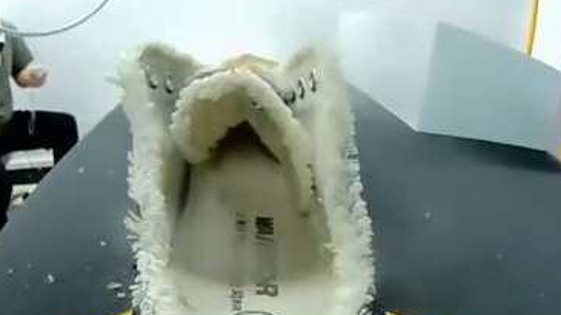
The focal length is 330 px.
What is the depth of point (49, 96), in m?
1.32
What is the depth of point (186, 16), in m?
1.23
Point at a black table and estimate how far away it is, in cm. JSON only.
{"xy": [491, 242], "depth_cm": 18.2}
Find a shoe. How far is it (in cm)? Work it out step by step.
Pixel: (343, 225)
Endpoints: (134, 255), (371, 240)
Apparent span = sqrt((371 - 134)^2 + (255 - 240)^2) = 237 px
Physical span ≈ 7.1 cm
Distance from the camera = focal length * physical span / apparent span = 330 * 7.1 / 237 = 9.9 cm
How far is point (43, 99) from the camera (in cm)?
131.9
